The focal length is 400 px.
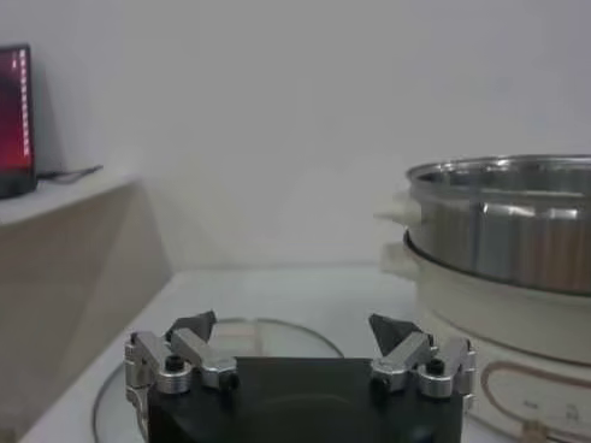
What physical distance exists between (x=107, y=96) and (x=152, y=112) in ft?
0.315

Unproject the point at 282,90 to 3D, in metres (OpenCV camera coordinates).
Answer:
(-0.025, -0.240, 0.728)

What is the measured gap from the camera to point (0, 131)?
0.752 meters

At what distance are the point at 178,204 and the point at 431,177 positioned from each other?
517 millimetres

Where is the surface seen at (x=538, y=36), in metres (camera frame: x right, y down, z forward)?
(0.392, -0.297, 0.650)

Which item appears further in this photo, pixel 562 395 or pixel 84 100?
pixel 84 100

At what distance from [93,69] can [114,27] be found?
91mm

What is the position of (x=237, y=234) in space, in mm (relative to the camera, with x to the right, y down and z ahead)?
(-120, 26, 814)

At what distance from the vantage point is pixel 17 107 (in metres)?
0.744

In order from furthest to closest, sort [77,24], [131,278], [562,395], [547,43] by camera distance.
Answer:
[131,278] > [77,24] > [547,43] > [562,395]

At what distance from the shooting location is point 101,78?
2.477 ft

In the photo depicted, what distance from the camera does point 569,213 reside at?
30.4 centimetres

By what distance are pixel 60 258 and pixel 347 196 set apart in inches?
25.55

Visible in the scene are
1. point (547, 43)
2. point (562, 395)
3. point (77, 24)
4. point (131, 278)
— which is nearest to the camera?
point (562, 395)

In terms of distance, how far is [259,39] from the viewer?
2.319ft

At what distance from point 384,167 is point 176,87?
0.423 meters

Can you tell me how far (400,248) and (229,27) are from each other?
1.680 ft

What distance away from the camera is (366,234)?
78.6 centimetres

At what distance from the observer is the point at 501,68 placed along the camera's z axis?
26.48 inches

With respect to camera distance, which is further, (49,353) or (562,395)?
(49,353)

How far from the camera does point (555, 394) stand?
0.331 metres

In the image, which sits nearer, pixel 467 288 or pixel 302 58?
pixel 467 288

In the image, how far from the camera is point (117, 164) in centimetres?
80.0
